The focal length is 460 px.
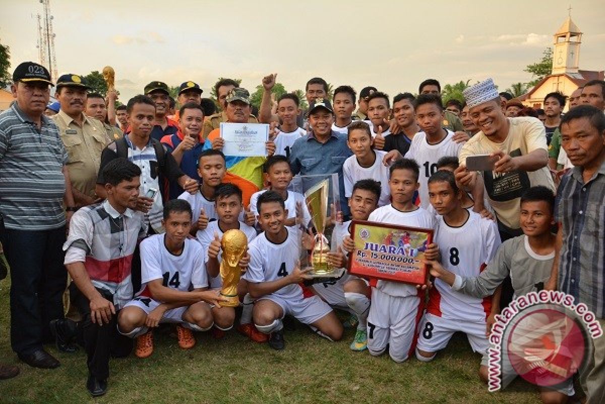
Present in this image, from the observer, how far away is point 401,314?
4.47 metres

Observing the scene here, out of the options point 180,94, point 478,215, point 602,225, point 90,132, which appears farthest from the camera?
point 180,94

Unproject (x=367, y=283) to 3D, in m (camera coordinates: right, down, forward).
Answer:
(0.70, 0.87, 4.90)

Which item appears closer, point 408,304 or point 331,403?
point 331,403

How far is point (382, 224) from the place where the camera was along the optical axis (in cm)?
427

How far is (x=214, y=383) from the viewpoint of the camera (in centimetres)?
400

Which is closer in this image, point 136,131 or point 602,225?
point 602,225

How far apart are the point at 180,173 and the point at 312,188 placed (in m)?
1.60

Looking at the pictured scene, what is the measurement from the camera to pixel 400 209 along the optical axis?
4551mm

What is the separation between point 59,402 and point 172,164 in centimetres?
253

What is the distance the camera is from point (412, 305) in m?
4.48

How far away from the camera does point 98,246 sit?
425 cm

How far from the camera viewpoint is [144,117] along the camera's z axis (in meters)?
4.85

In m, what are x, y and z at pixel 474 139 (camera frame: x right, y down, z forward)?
(1.67, -0.61, 4.48)

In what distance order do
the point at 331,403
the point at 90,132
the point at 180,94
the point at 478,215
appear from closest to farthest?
the point at 331,403 < the point at 478,215 < the point at 90,132 < the point at 180,94

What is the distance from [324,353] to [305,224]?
4.21 feet

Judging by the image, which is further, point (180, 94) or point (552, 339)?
point (180, 94)

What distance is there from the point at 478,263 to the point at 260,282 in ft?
7.07

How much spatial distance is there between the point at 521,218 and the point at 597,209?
82cm

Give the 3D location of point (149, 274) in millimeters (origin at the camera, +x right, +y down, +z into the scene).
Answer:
(-1463, 694, 4414)

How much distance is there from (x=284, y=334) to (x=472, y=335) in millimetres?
1929

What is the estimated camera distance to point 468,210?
14.6 feet

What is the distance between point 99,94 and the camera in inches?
375
